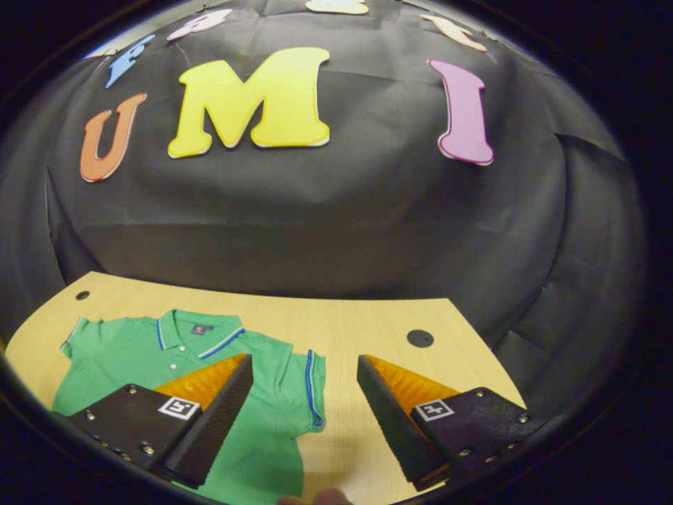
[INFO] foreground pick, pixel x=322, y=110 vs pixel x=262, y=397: pixel x=262, y=397
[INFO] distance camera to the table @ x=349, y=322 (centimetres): 41.4
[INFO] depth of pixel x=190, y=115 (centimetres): 32.1
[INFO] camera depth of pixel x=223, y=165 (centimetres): 37.3
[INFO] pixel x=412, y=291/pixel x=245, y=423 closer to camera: pixel x=245, y=423
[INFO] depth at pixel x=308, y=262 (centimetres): 46.5
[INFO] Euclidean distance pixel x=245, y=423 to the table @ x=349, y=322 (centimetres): 28.3
